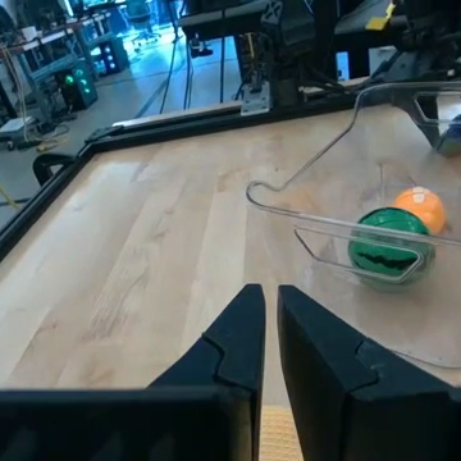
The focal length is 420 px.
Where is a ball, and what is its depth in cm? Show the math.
Location: (418, 200)
Edge pixels: (403, 192), (444, 222)
Span in the image = sqrt((444 - 403)^2 + (222 - 192)^2) = 51 px
Physical span ≈ 4.5 cm
Distance = focal length * physical span / span in the image = 420 * 4.5 / 51 = 37.1 cm
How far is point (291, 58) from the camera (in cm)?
67.7
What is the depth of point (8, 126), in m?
3.638
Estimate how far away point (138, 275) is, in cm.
41.8
